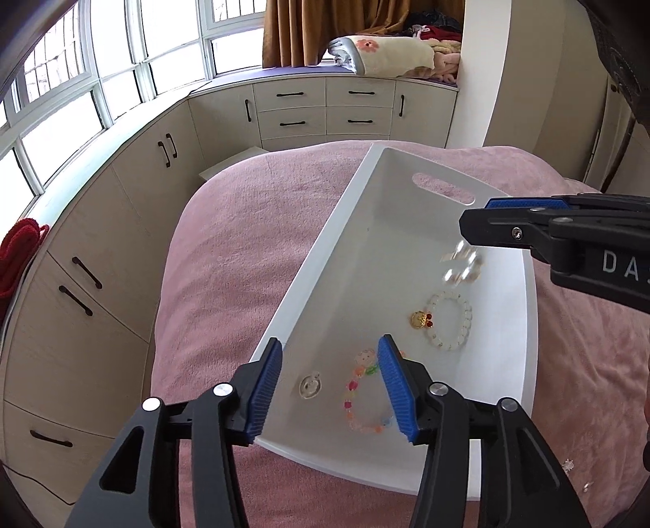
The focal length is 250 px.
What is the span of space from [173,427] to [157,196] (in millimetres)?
1015

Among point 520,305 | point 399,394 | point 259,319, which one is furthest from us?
point 259,319

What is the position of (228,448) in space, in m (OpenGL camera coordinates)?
(-0.027, -0.046, -0.054)

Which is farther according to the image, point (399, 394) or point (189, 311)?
point (189, 311)

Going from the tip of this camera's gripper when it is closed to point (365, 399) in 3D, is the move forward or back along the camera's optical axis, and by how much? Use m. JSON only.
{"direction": "forward", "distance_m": 0.074}

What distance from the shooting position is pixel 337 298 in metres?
0.25

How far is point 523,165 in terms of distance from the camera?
373 millimetres

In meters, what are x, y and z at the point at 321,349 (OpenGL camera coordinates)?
(-0.006, -0.064, -0.228)

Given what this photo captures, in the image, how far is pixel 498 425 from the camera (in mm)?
56

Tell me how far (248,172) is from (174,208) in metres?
0.79

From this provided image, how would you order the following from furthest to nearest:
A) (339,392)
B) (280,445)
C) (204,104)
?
(204,104) → (339,392) → (280,445)

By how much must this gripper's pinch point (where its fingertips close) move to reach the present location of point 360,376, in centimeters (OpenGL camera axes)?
(3.1, -5.3, -8.6)

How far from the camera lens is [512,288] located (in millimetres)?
178

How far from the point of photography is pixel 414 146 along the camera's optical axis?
405 mm

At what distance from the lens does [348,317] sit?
248 millimetres

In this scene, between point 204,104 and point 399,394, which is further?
point 204,104

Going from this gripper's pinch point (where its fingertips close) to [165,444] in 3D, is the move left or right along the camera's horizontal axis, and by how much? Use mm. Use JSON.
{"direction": "left", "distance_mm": 52}

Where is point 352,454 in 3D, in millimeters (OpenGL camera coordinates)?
(21, -151, -178)

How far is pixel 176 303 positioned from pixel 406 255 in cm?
28.7

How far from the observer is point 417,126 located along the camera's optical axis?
3.759ft

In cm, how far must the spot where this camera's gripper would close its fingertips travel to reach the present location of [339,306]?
12.3

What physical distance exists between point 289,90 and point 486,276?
4.017 feet

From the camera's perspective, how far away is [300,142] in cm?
121.0

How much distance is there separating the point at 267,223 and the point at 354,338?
176 mm

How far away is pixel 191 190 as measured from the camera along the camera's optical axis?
1063 millimetres

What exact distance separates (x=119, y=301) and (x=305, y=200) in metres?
0.67

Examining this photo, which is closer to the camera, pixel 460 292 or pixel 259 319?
pixel 259 319
